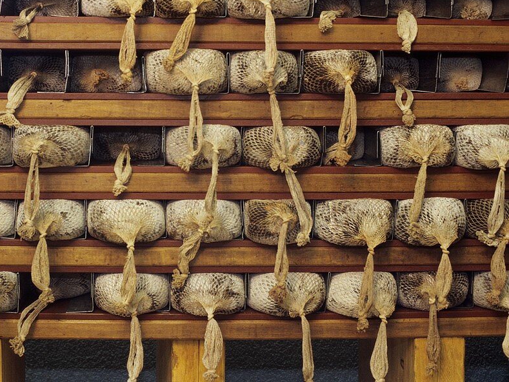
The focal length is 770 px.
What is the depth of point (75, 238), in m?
1.292
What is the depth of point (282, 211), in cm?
126.3
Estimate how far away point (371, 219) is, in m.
1.259
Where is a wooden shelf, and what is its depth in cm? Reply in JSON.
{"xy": [169, 257], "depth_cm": 128.2}
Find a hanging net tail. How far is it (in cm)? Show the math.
Position in the image: (15, 99)
Edges: (2, 124), (30, 71)
Apparent size = √((30 − 2)² + (124 − 71)²) = 60 px
Real size ≈ 9.7 cm
Depth = focal length × real size ÷ apparent size = 770 × 9.7 ÷ 60 = 124.5 cm
